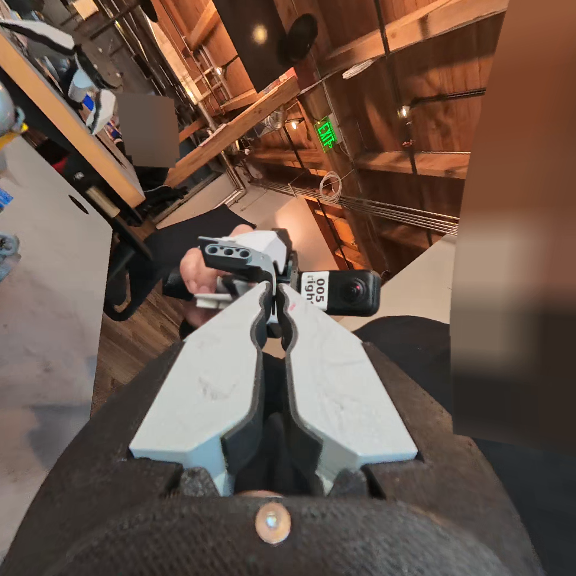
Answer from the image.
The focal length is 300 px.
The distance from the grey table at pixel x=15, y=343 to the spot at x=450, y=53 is 3.7 meters.
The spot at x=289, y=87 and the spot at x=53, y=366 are 4.4 meters apart.
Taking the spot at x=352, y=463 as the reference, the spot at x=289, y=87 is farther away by 3.8 meters.
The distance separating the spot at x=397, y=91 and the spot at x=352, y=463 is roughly 3.6 meters.
